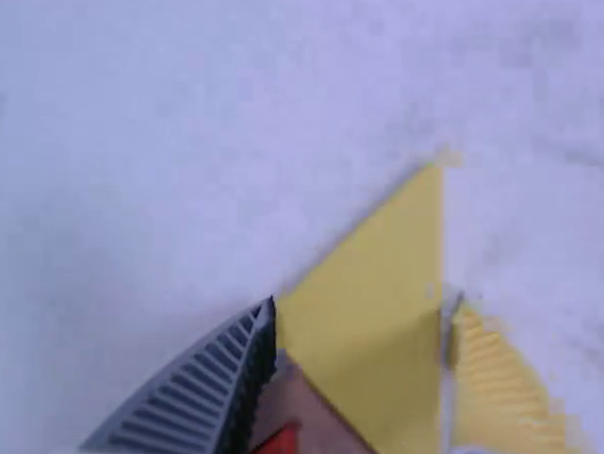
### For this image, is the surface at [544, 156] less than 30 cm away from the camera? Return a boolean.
true

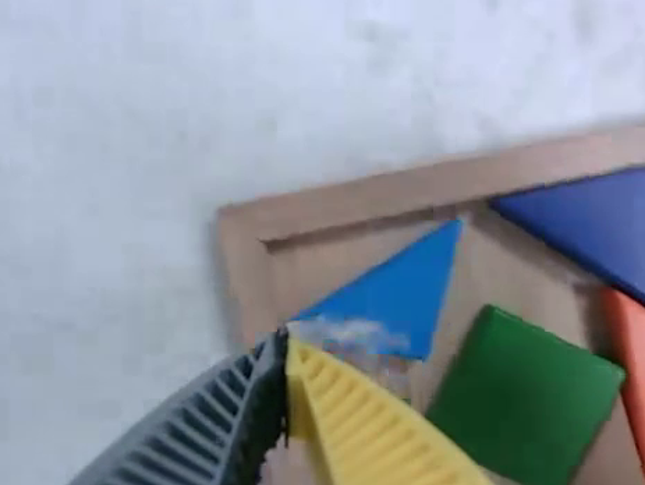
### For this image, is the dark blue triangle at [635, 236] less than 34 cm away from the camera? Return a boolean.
true

